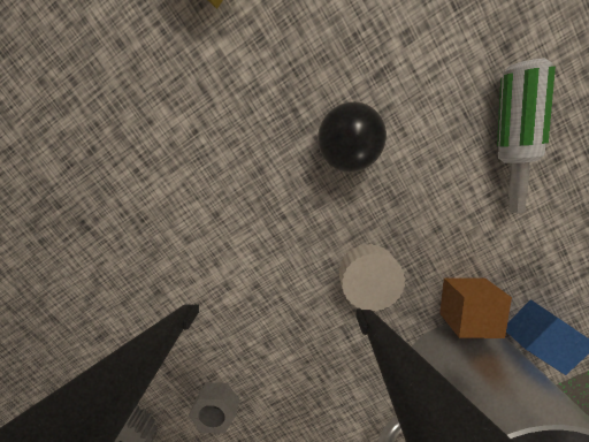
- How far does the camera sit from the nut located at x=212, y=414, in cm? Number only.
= 24.6
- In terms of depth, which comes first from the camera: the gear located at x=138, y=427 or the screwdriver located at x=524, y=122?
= screwdriver
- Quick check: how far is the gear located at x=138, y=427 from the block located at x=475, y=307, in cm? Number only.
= 27.1
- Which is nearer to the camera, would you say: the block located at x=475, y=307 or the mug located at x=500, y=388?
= mug
